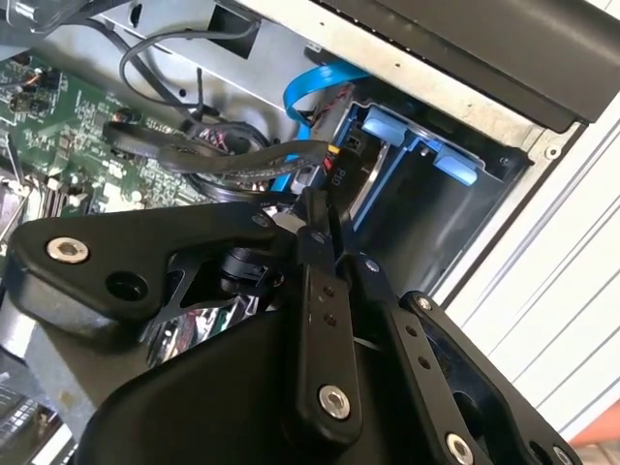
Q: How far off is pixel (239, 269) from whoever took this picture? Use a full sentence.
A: Seen from the camera, pixel (239, 269) lies at a depth of 106 mm.
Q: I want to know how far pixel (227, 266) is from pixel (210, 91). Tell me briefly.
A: Pixel (227, 266) and pixel (210, 91) are 225 mm apart.
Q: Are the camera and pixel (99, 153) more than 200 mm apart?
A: Yes.
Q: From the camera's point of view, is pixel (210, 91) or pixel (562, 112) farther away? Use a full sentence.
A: Of pixel (562, 112) and pixel (210, 91), the one sitting further away is pixel (210, 91).
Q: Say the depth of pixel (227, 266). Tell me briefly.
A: The photo places pixel (227, 266) at a depth of 105 mm.
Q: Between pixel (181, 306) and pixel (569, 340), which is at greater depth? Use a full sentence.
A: Between pixel (569, 340) and pixel (181, 306), the one that lies farther from the camera is pixel (569, 340).
